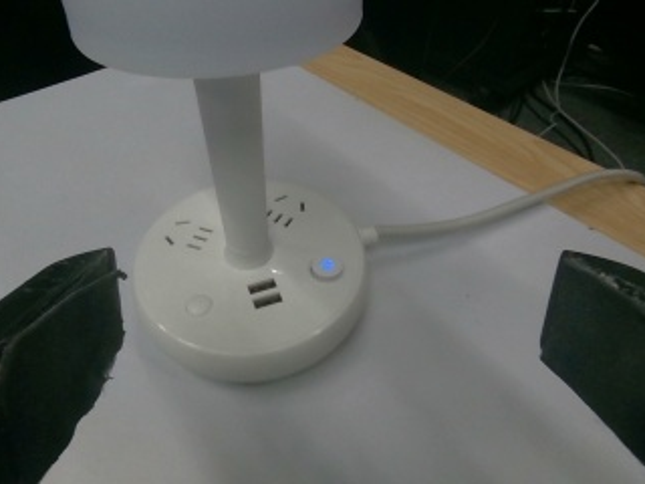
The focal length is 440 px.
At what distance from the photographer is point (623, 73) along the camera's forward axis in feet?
5.507

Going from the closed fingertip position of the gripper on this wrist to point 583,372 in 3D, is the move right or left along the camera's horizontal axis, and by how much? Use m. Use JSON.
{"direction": "right", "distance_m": 0.047}

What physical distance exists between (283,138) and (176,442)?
0.230 meters

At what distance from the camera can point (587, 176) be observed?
0.312m

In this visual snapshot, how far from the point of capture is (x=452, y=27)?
139.6cm

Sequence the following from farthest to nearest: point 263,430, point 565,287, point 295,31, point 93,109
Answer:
point 93,109
point 263,430
point 295,31
point 565,287

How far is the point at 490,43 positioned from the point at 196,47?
157.1 centimetres

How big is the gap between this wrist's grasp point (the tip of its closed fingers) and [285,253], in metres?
0.107

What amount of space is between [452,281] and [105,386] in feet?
0.612

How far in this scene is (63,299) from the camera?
6.6 cm

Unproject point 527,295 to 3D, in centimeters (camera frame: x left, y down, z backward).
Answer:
(-10.9, 2.9, -24.6)

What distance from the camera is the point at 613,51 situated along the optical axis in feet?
5.501

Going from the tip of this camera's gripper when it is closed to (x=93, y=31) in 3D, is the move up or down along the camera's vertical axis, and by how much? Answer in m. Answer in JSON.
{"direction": "up", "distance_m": 0.061}

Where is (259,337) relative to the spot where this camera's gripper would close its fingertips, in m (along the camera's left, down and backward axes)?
(0.027, 0.035, -0.073)

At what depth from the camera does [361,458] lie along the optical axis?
18.3cm

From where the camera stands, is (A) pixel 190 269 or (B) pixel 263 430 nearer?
(B) pixel 263 430

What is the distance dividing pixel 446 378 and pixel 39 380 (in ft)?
0.607

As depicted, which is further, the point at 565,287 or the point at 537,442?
the point at 537,442

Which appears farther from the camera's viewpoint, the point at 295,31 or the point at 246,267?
the point at 246,267

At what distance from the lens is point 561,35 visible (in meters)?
1.569

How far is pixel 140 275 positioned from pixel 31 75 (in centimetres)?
36.0

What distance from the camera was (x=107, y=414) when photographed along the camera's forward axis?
0.616ft

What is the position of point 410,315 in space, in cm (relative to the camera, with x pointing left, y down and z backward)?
(-4.5, 3.8, -23.3)

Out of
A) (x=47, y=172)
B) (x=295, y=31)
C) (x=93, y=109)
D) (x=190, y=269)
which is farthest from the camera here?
(x=93, y=109)

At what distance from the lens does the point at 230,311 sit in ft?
0.636

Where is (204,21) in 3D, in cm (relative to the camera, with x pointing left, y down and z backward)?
(2.8, -5.2, -10.1)

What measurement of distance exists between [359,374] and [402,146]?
18.9 centimetres
